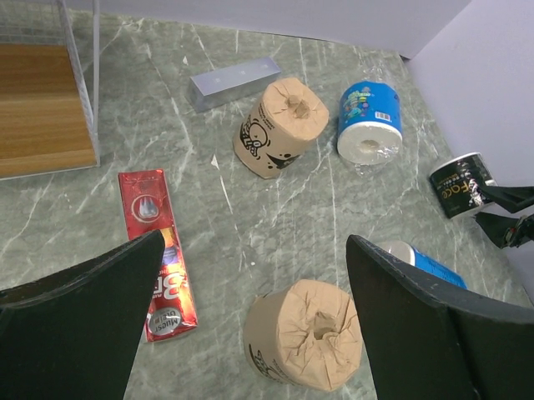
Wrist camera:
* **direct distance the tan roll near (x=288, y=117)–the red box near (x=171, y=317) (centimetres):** 28.3
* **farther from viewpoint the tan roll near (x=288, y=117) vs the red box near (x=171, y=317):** tan roll
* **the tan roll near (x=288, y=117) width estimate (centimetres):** 9.1
